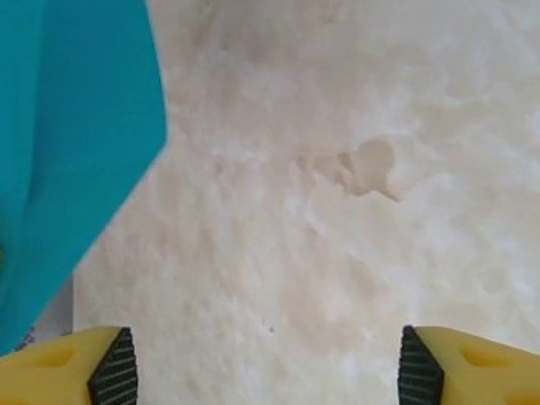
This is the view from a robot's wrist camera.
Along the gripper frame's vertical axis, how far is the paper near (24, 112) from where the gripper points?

Down by 2.2 cm

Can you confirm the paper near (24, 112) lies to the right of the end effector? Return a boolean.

False

